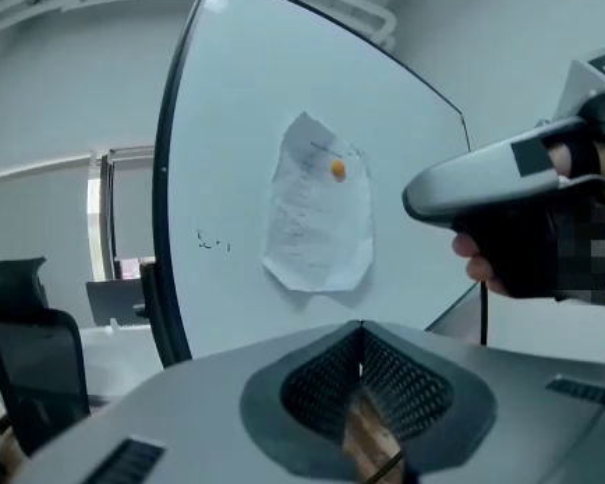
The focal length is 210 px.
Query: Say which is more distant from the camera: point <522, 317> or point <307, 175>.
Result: point <522, 317>
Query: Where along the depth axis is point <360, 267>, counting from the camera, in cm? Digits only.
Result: 38.0
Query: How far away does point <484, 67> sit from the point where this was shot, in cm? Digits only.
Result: 69.8
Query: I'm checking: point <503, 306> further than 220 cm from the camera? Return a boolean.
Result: False
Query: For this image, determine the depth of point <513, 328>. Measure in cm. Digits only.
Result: 85.4
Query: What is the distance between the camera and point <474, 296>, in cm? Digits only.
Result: 93.7
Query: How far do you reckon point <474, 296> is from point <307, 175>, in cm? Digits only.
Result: 120.7
